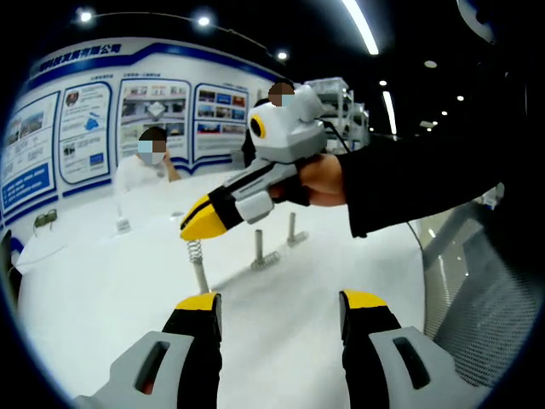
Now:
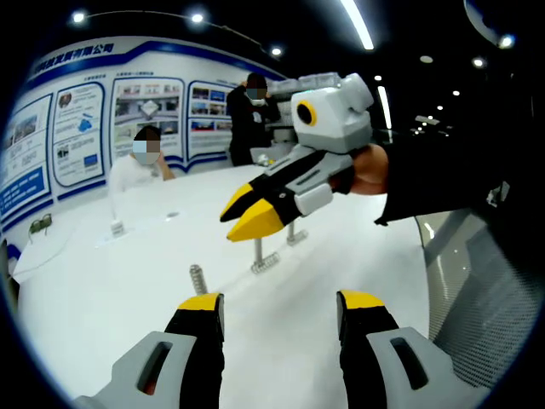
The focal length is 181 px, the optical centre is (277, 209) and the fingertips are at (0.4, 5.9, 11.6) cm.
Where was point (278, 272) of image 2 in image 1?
[278, 270]
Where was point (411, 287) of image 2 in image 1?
[407, 287]
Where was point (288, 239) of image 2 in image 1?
[288, 239]
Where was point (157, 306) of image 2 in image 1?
[159, 301]
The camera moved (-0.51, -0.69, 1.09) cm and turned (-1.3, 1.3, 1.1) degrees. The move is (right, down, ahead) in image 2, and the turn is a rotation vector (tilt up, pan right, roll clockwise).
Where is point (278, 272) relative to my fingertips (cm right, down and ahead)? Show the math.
In image 1: (278, 270)
Lens distortion: small
Without the rotation = (278, 270) rotated by (1.3, -1.3, -1.1) degrees = (275, 265)
Parallax in y = 265 − 272 = -7 px, too small to triangulate
Estimated depth ≈ 26.0 cm
Right of the camera ≈ 0.1 cm
Down from the camera ≈ 9.5 cm
Offset = (right, down, depth) − fingertips = (0.1, 9.5, 26.0) − (0.4, 5.9, 11.6) = (-0.3, 3.6, 14.4) cm
Would closing now pinch that exact spot? no
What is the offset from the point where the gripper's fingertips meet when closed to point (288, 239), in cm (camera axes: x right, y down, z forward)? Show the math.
In image 1: (288, 239)
Lens distortion: small
Without the rotation = (288, 239) rotated by (1.3, -1.3, -1.1) degrees = (284, 235)
Parallax in x = 284 − 288 = -4 px, too small to triangulate
Estimated depth ≈ 34.8 cm
Right of the camera = (x − centre x) × depth ÷ focal length = (288 − 277) × 34.8 ÷ 181 = 2.1 cm
Down from the camera = (y − centre y) × depth ÷ focal length = (239 − 209) × 34.8 ÷ 181 = 5.8 cm
Offset = (right, down, depth) − fingertips = (2.1, 5.8, 34.8) − (0.4, 5.9, 11.6) = (1.7, -0.1, 23.2) cm
Would closing now pinch that exact spot? no
